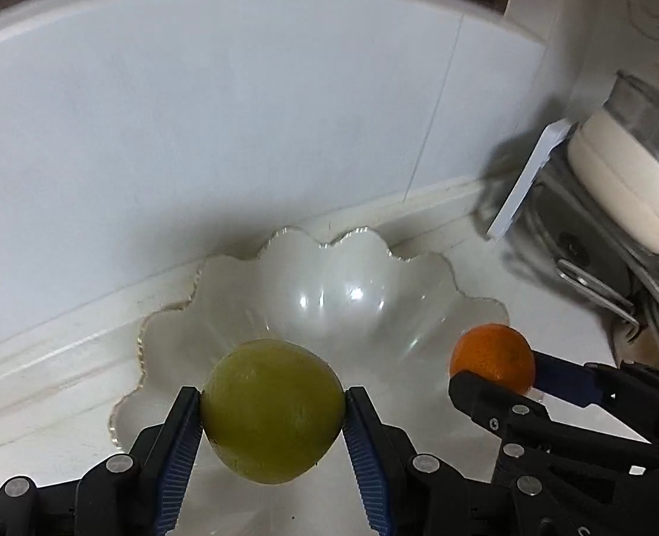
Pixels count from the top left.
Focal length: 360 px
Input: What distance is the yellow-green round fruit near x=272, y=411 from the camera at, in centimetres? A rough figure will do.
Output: 9 centimeters
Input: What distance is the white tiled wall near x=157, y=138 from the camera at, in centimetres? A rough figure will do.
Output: 17 centimeters
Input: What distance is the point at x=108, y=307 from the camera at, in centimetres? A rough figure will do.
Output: 22 centimeters
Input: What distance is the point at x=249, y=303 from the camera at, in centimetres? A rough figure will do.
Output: 26 centimeters
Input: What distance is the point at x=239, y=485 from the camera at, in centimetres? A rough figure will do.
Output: 20 centimeters
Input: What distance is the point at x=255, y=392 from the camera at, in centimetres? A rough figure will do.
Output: 9 centimeters
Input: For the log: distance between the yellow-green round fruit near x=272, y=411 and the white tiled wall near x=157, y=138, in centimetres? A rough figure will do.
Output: 15 centimeters
